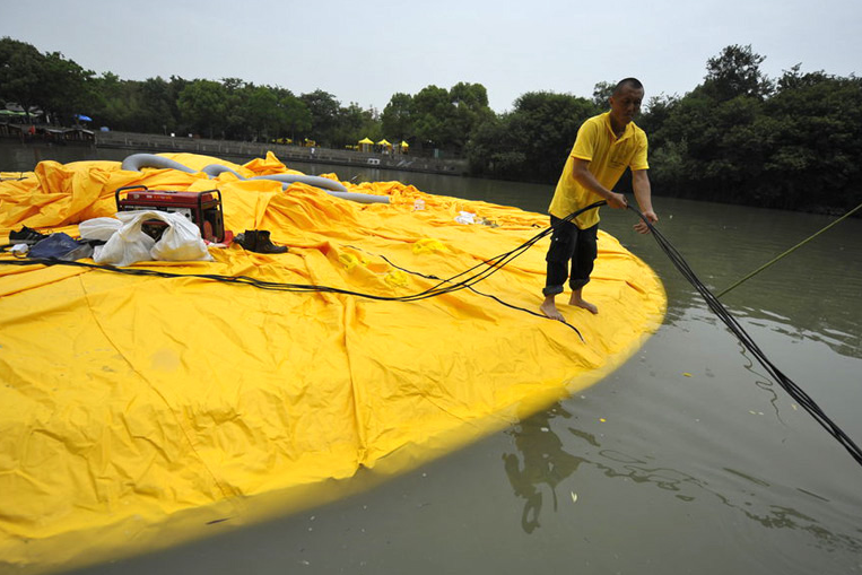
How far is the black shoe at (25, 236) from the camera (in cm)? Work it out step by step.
Edge pixels: (8, 234), (47, 235)
Physical size across the view ≈ 30.1 cm
Size in pixels = √((47 − 8)² + (235 − 234)²) = 39 px
Focal length ≈ 440 px
Distance from the camera = focal length × physical size ÷ size in pixels = 440 × 30.1 ÷ 39 = 339.6 cm
